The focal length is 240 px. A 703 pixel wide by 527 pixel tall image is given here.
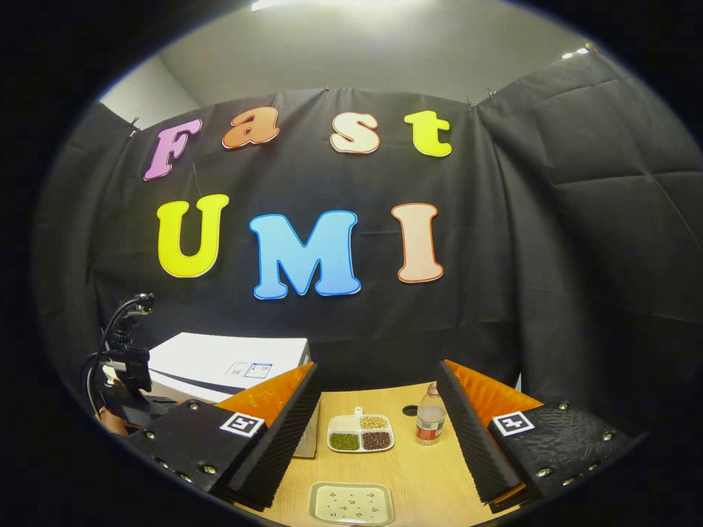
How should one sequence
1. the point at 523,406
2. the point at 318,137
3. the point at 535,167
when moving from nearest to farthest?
1. the point at 523,406
2. the point at 535,167
3. the point at 318,137

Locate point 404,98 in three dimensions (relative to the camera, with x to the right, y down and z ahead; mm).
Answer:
(207, -849, 784)

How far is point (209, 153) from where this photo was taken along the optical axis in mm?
689

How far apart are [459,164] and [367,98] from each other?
0.520 meters

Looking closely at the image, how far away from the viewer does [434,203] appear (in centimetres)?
77.1

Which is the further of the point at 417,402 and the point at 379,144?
the point at 379,144

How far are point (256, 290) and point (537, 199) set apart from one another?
3.228ft

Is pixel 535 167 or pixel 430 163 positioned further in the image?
pixel 430 163

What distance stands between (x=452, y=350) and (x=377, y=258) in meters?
0.488

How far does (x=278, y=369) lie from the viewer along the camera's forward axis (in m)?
0.397

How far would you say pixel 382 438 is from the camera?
394 mm

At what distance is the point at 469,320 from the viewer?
768 millimetres

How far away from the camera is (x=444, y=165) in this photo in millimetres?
785

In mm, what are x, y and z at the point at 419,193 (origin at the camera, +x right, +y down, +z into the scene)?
(236, -282, 768)

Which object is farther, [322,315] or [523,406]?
[322,315]

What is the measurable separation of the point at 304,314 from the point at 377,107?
0.955 meters

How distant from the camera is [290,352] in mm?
485

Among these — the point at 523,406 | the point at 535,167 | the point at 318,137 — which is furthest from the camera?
the point at 318,137

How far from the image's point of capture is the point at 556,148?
432 millimetres

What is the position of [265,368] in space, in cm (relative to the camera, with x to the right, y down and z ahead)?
(-17.6, 23.1, 39.8)

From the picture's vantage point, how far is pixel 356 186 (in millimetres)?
750

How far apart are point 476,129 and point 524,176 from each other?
0.380 meters

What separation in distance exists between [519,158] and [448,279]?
0.586m
